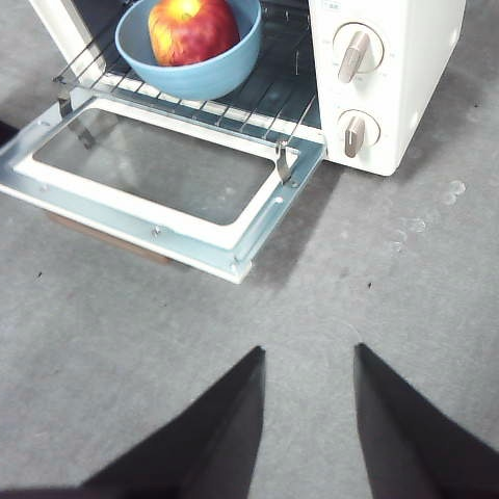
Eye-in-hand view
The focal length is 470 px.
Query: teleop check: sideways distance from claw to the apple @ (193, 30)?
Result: Maybe 3.5 in to the left.
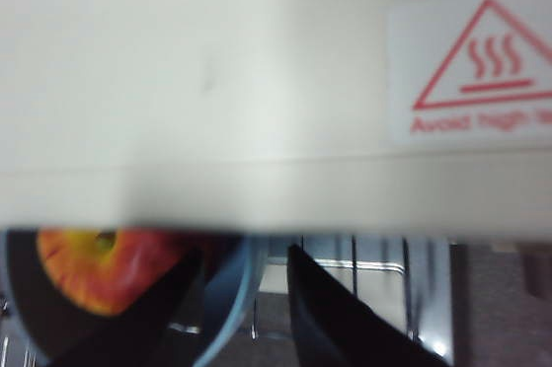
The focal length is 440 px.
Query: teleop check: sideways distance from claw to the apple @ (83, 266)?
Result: Maybe 2.3 in to the left.
